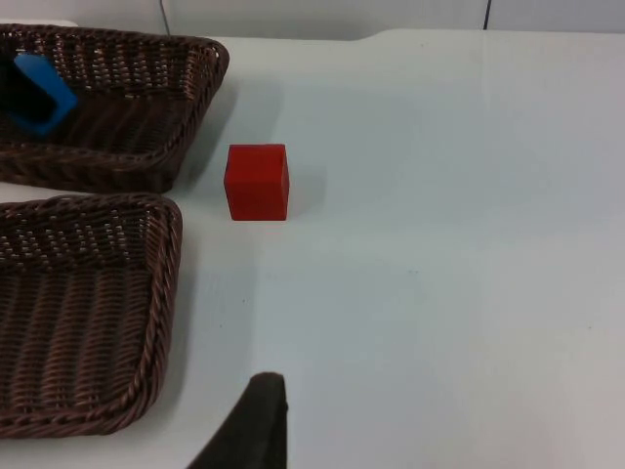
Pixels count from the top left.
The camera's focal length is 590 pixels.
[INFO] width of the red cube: 54 millimeters
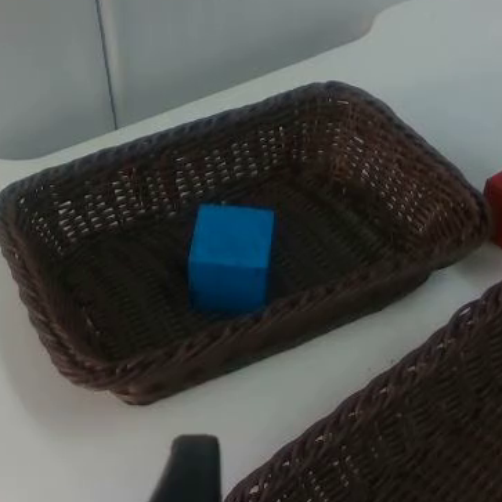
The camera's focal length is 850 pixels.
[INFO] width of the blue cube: 48 millimeters
